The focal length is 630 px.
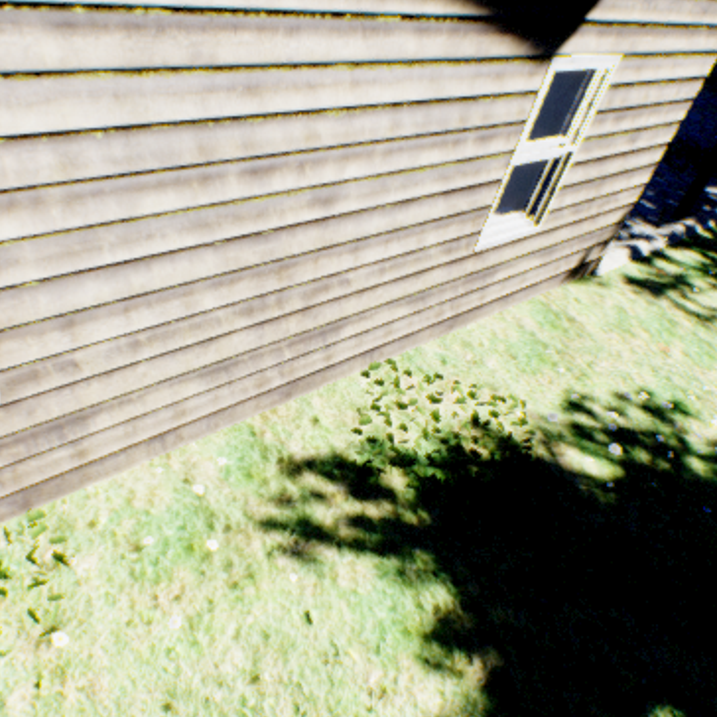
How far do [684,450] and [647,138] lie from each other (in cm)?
320

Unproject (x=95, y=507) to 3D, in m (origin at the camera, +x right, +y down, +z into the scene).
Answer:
(-1.67, 0.95, 3.84)

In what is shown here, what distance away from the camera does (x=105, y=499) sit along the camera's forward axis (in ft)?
12.8

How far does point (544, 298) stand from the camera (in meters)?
7.38

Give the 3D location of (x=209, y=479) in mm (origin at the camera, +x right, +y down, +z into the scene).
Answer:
(-1033, 835, 4230)

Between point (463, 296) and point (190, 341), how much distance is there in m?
3.07

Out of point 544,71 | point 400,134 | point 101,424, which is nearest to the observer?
point 101,424

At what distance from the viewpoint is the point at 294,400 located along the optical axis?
505 centimetres

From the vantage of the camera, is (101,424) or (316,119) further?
(101,424)

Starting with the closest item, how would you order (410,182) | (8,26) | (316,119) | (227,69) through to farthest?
(8,26) < (227,69) < (316,119) < (410,182)

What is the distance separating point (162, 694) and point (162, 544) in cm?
89

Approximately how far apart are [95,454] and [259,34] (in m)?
2.56

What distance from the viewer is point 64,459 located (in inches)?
143

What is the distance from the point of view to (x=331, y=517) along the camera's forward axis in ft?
14.0

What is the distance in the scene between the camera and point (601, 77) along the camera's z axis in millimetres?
5395

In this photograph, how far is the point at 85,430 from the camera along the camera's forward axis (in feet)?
11.9

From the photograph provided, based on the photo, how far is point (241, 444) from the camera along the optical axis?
4.55 meters

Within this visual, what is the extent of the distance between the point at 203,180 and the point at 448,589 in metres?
2.88

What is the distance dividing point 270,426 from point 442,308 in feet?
6.81

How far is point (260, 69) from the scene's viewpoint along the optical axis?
9.90ft

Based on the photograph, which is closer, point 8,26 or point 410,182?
point 8,26

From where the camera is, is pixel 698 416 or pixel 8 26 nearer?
pixel 8 26

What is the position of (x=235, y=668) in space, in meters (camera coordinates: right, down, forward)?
(-0.67, 1.68, 3.32)
